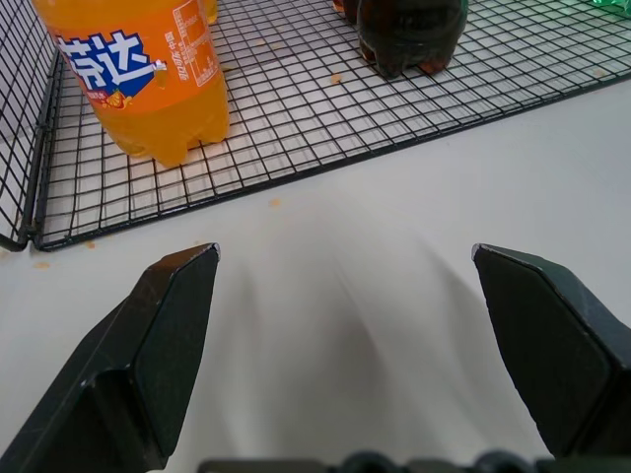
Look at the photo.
What is the depth value of the spot at (414, 110)?
Looks like 8.5 inches.
Please compare the spot at (324, 251) and the spot at (181, 174) and say which is nearer to the camera.
Looks like the spot at (324, 251).
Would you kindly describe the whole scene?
Two dark gripper jaws reach over an empty stretch of white surface, with nothing held between them. Beyond them is a black wire mesh rack or basket holding a bottle of orange drink with a blue and white logo and a bottle of dark drink. A bit of something green is visible at the top right edge, and a few small orange flecks are scattered about.
Give me the direct distance from the spot at (181, 174) to the orange soda bottle located at (143, 73).
Somewhere around 2.0 inches.
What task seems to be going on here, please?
The gripper seems to be picking up or placing drink bottles at a black wire rack.
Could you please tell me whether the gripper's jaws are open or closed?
They are open.
